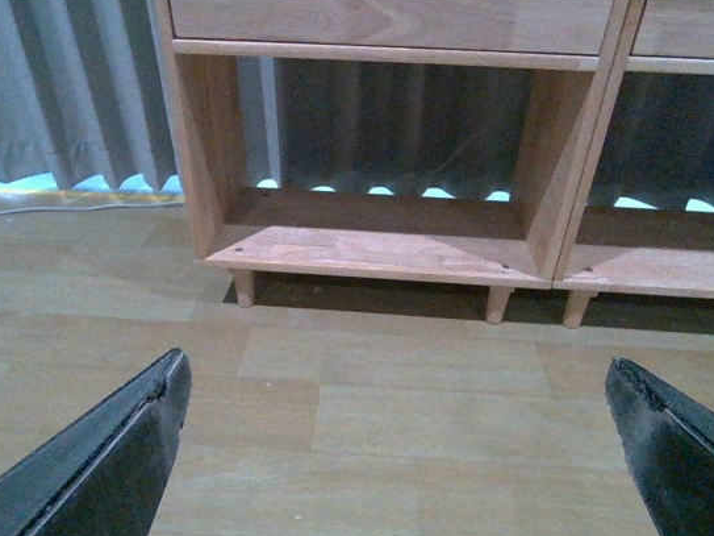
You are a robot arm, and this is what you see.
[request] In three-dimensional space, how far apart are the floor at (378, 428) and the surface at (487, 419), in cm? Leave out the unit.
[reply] 16.4
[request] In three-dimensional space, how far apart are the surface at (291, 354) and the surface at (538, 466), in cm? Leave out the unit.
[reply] 41.2
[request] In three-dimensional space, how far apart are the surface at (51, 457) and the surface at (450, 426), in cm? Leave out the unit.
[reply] 74.8
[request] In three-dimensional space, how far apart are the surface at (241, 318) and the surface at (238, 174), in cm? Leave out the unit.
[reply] 28.9
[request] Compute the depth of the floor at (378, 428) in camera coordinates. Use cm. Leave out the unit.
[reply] 76.0
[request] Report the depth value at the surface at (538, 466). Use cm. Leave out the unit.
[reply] 71.3
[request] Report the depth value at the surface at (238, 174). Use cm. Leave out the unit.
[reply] 103.4
